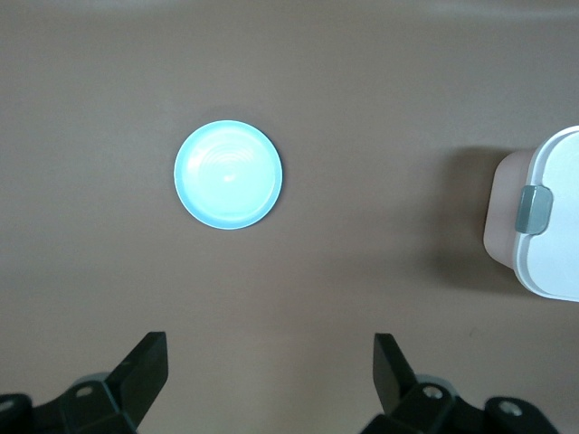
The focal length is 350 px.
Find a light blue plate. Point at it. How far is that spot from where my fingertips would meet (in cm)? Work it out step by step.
Where the fingertips would meet: at (270, 353), depth ≈ 16.4 cm
Light blue plate: at (228, 165), depth ≈ 60.7 cm
Ahead = object depth − fingertip depth = 60.7 − 16.4 = 44.3 cm
Right of the fingertips ≈ -10.0 cm
Down from the fingertips ≈ -15.9 cm
Total distance = √(ahead² + right² + down²) = √(44.3² + (-10.0)² + (-15.9)²) = 48.1 cm
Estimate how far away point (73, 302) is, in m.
0.646
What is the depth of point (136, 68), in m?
0.596
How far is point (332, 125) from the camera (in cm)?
60.6
